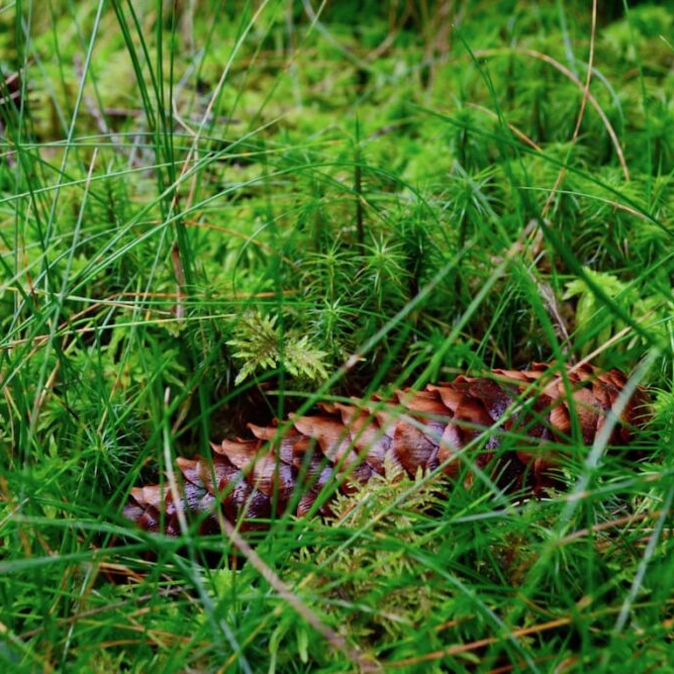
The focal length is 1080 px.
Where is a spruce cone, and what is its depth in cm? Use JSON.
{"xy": [387, 445], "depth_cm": 25.7}
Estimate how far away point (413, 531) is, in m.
0.239
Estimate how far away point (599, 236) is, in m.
0.322
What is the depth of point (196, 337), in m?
0.292
